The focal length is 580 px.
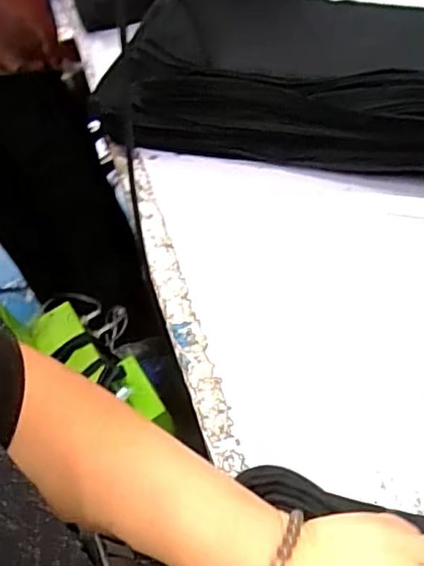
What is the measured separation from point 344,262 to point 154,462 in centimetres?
41.2

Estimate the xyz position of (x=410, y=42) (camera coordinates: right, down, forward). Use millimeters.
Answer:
(266, -313, 765)

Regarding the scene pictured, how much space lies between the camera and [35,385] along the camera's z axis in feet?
1.14

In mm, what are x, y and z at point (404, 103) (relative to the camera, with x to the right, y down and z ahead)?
(212, -192, 626)

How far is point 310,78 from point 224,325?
314 millimetres

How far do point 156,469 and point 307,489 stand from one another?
4.01 inches

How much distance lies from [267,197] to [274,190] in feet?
0.04

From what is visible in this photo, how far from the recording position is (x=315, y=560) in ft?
0.98

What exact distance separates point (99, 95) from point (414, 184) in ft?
1.35

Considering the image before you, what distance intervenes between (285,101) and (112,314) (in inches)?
22.51

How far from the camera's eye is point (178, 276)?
62.2cm

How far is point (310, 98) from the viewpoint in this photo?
65.5 centimetres

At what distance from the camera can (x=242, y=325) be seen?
2.393 feet

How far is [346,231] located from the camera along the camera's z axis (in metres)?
0.67

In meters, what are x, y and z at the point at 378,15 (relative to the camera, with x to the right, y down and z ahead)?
(0.233, -0.361, 0.805)

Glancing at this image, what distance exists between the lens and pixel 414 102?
0.62 meters

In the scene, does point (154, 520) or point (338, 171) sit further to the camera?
point (338, 171)

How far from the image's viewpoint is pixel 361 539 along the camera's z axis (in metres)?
0.30

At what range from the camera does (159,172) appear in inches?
29.84
